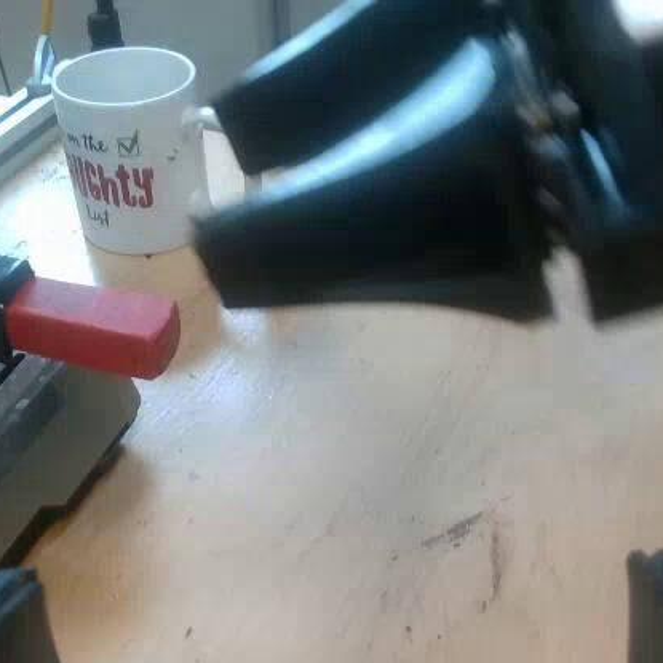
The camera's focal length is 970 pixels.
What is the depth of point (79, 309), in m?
0.276
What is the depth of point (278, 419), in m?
0.464
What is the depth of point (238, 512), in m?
0.420
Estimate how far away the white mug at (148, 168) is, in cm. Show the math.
Real size ≈ 12.0 cm
Edges: (121, 48), (166, 249)
Apparent size = √((166 - 121)² + (249 - 48)²) = 206 px
Distance = focal length · real size / apparent size = 970 · 12.0 / 206 = 56.5 cm
